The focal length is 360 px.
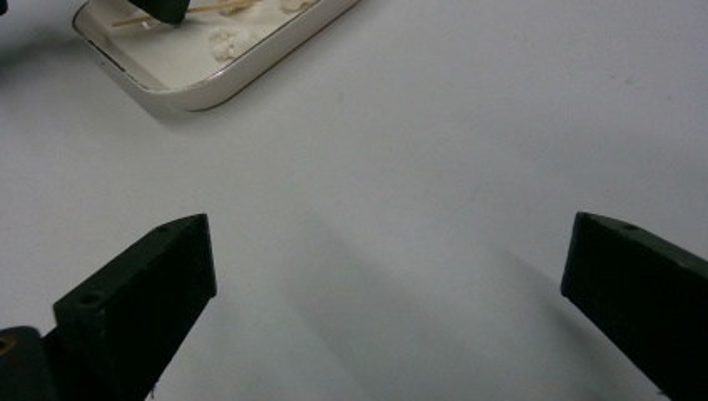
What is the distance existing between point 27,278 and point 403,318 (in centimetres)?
14.6

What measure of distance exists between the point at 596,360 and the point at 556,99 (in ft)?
0.324

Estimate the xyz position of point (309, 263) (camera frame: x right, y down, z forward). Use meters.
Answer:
(-0.015, 0.021, 0.124)

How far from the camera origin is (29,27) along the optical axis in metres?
0.272

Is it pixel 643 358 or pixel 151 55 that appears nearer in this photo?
pixel 643 358

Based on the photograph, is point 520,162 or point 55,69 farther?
point 55,69

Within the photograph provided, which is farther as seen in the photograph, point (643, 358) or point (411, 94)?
point (411, 94)

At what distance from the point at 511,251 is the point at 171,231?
0.097m

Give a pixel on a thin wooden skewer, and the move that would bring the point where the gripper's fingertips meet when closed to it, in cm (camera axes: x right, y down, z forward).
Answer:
[136,20], offset (-15.3, -12.6, 12.7)

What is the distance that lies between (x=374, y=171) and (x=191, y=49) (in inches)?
5.73

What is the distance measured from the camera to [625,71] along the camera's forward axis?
0.148 metres

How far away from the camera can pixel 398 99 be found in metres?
0.160

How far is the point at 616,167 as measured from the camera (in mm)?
124

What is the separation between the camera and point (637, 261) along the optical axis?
69 mm

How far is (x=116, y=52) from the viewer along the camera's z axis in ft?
0.737

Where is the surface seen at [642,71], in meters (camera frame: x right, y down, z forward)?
(0.117, -0.052, 0.146)

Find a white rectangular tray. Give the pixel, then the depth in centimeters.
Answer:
(276, 52), 18.2 centimeters

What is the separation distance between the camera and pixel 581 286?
0.268 ft

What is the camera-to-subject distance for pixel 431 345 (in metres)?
0.103
